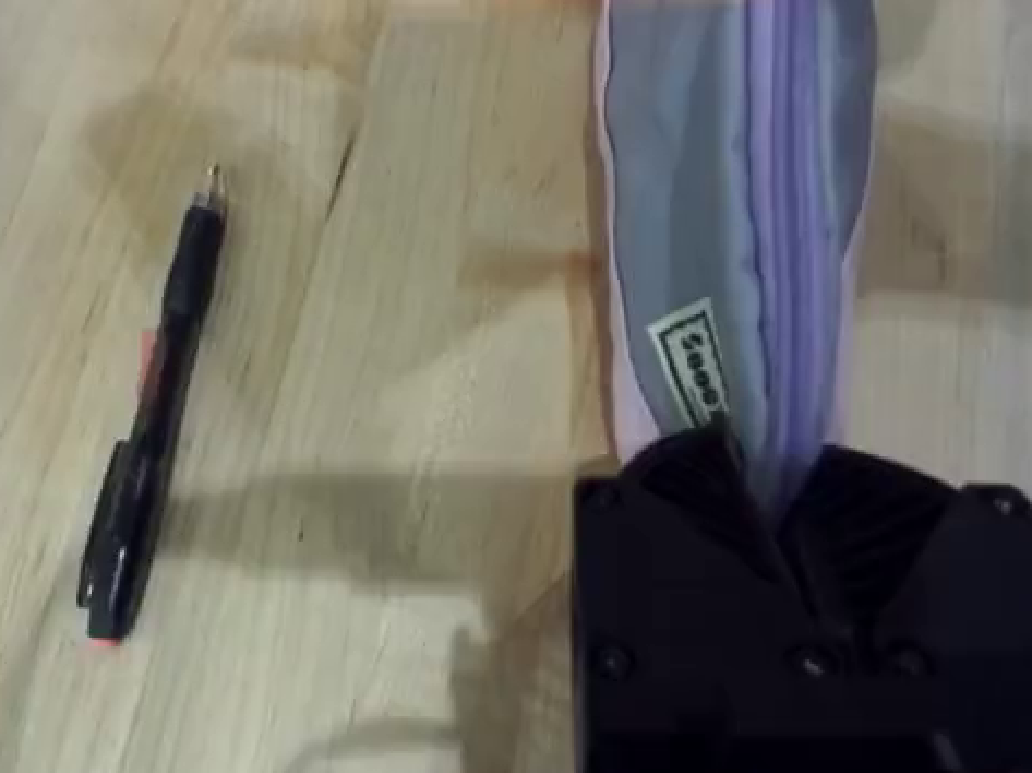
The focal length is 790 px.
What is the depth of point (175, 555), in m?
0.229
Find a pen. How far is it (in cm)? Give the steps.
Position in the image: (153, 405)
Edge pixels: (97, 638), (215, 167)
Size in pixels = sqrt((215 - 97)**2 + (638 - 167)**2) = 486 px
Physical size ~ 14.6 cm
Depth = focal length * physical size / size in pixels = 790 * 14.6 / 486 = 23.7 cm
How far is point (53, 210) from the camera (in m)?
0.246
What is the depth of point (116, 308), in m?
0.242
